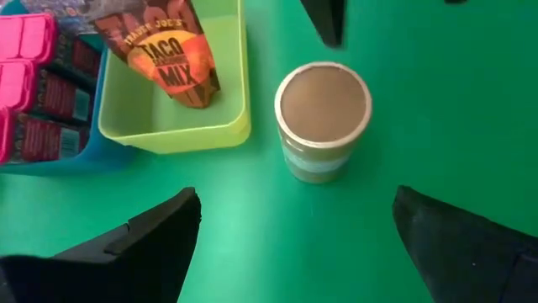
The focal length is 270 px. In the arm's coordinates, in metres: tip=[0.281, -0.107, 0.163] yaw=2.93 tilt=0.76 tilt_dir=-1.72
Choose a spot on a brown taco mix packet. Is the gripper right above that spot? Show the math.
Brown taco mix packet: pixel (161, 50)
Going straight down, the gripper lands at: (293, 241)
Error right in the picture ≈ -0.107 m
Error up in the picture ≈ 0.146 m
Picture right, in the arm's axes = (cos(yaw), sin(yaw)) = (cos(2.93), sin(2.93)) = (-0.978, 0.210)
Picture up, in the arm's axes = (-sin(yaw), cos(yaw)) = (-0.210, -0.978)
Move = error right × picture right + error up × picture up = -0.107 × (-0.978, 0.210) + 0.146 × (-0.210, -0.978) = (0.074, -0.165) m
New position = tip + move = (0.281, -0.107) + (0.074, -0.165) = (0.355, -0.272) m
Length of the move = √(0.074² + (-0.165)²) = 0.181 m
Lined up (within 0.02 m)? 0.181 ≥ 0.02, so no
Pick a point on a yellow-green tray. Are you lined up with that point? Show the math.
Yellow-green tray: pixel (227, 134)
Going straight down, the gripper lands at: (293, 241)
Error right in the picture ≈ -0.055 m
Error up in the picture ≈ 0.085 m
Picture right, in the arm's axes = (cos(yaw), sin(yaw)) = (cos(2.93), sin(2.93)) = (-0.978, 0.210)
Picture up, in the arm's axes = (-sin(yaw), cos(yaw)) = (-0.210, -0.978)
Move = error right × picture right + error up × picture up = -0.055 × (-0.978, 0.210) + 0.085 × (-0.210, -0.978) = (0.036, -0.095) m
New position = tip + move = (0.281, -0.107) + (0.036, -0.095) = (0.317, -0.202) m
Length of the move = √(0.036² + (-0.095)²) = 0.102 m
Lined up (within 0.02 m)? 0.102 ≥ 0.02, so no
